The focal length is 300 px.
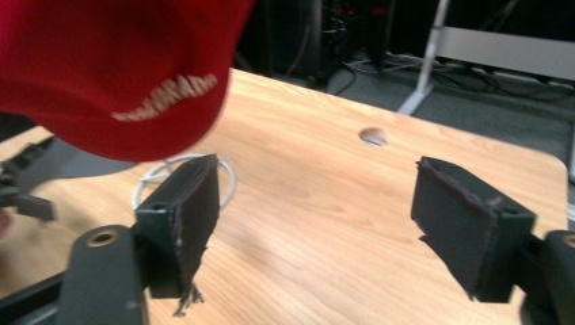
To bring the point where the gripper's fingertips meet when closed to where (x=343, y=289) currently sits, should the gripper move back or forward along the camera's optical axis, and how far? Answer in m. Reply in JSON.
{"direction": "forward", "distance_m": 0.180}

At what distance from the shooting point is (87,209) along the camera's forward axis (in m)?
0.39

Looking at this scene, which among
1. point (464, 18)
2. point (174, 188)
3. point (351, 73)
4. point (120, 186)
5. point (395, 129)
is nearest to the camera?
point (174, 188)

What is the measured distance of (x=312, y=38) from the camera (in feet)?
5.55

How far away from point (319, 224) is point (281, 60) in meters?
1.67

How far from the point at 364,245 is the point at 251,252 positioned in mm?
125

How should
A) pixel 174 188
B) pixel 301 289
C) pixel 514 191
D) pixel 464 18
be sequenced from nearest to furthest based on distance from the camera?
1. pixel 174 188
2. pixel 301 289
3. pixel 514 191
4. pixel 464 18

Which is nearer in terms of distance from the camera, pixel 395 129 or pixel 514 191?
pixel 514 191

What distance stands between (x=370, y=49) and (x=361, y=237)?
6.203 feet

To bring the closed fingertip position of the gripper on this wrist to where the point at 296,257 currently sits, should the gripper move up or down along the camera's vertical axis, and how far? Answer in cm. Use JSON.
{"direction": "down", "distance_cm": 9.8}

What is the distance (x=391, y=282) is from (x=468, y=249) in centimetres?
25.0

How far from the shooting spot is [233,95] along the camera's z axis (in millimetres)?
604

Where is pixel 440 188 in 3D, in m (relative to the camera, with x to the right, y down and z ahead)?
(0.044, 0.008, 0.084)

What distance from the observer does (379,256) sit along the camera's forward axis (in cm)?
31.6

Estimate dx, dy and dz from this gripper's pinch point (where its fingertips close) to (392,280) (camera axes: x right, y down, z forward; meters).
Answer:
(0.098, 0.114, 0.184)

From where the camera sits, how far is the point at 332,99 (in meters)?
0.57

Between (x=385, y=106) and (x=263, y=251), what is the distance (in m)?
1.52

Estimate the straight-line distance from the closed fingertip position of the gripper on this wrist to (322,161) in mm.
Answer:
327

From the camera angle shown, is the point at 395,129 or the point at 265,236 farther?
the point at 395,129

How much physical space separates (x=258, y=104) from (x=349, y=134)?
0.628 ft

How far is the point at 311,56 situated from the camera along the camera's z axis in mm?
1768

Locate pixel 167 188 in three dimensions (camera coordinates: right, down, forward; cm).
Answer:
(-3.0, 0.7, 7.4)

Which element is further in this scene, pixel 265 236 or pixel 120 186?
pixel 120 186

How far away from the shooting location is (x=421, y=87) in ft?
5.44

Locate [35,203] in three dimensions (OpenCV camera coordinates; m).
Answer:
(-0.262, 0.044, 0.305)

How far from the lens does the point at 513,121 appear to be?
1.50 m

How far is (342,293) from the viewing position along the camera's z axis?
0.950 feet
